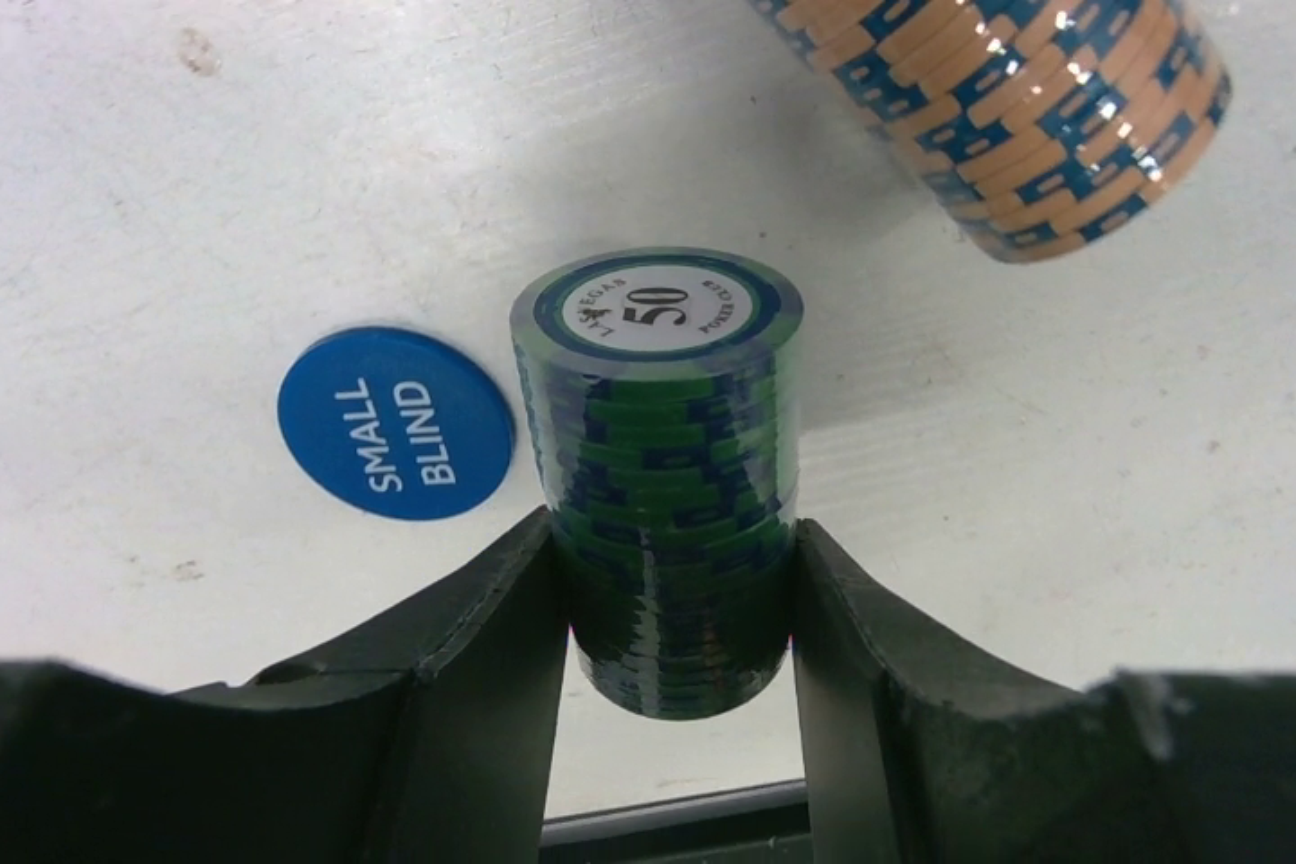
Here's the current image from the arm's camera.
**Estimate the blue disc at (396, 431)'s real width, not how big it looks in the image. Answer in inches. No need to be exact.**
2 in

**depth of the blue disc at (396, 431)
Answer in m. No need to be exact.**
0.17 m from the camera.

